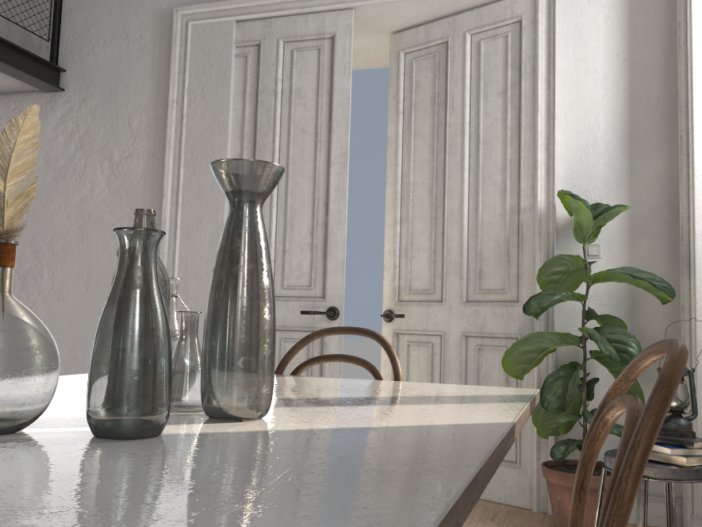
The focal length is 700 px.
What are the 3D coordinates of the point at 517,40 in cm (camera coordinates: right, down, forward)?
(94, -126, 395)

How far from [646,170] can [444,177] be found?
1128 millimetres

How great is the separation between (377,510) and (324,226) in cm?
364

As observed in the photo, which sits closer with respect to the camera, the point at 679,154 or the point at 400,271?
the point at 679,154

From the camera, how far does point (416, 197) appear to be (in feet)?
14.2

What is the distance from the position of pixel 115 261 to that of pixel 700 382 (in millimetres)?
3433

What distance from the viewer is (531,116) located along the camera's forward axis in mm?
3830

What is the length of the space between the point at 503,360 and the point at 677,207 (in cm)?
117

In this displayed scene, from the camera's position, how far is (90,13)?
189 inches

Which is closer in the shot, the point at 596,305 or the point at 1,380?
the point at 1,380

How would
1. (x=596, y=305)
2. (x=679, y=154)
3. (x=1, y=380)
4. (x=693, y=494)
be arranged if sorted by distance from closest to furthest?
(x=1, y=380) → (x=693, y=494) → (x=679, y=154) → (x=596, y=305)

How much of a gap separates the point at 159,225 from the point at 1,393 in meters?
3.78

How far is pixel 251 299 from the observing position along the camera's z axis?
1.03m

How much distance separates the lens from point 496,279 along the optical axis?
12.8 ft

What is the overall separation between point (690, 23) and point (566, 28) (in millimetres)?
689

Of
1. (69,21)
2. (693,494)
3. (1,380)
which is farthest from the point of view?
(69,21)

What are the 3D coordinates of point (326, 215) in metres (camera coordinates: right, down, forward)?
(-0.15, -0.28, 4.17)

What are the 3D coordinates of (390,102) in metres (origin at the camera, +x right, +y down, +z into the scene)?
(0.25, -1.03, 4.50)

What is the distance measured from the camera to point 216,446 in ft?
2.67

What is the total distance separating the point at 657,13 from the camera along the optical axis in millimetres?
3652

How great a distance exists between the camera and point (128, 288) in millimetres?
857

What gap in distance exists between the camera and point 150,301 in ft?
2.83

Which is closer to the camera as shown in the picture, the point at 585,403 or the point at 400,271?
the point at 585,403
